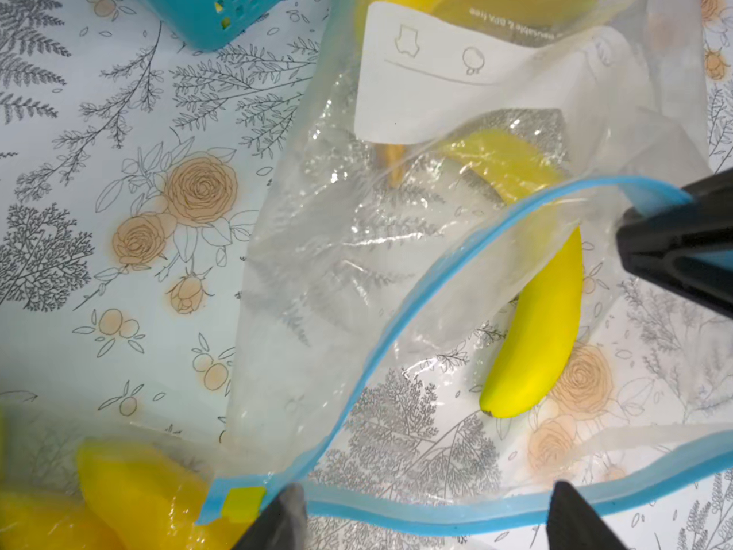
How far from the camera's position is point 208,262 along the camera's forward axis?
8.98 inches

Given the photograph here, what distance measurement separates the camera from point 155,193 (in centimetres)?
23.8

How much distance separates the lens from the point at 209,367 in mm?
216

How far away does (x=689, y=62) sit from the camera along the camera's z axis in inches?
9.26

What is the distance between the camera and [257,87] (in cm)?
25.0

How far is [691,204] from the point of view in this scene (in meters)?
0.083

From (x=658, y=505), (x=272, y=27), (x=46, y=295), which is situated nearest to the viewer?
(x=658, y=505)

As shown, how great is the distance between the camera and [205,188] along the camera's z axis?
0.237 meters

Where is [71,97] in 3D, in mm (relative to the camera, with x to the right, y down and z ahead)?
(-167, -96, 253)

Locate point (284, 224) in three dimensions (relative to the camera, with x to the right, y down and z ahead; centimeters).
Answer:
(-4.5, -2.7, 23.1)

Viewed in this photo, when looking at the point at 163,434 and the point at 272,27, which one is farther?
the point at 272,27

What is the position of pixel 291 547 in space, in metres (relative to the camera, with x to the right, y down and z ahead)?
(-0.016, 0.057, 0.088)

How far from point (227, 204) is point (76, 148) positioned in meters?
0.090

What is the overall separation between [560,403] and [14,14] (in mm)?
385

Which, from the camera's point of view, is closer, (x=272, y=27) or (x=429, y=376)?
(x=429, y=376)

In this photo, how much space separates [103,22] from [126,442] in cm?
23.1

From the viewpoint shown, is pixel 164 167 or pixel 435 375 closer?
pixel 435 375

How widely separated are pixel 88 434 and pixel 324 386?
0.115 meters

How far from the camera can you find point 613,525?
187 millimetres

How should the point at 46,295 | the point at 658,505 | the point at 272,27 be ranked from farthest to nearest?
the point at 272,27 → the point at 46,295 → the point at 658,505

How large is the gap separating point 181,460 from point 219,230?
11.3cm

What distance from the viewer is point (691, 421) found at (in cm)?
19.6

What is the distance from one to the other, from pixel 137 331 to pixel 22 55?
0.172 meters
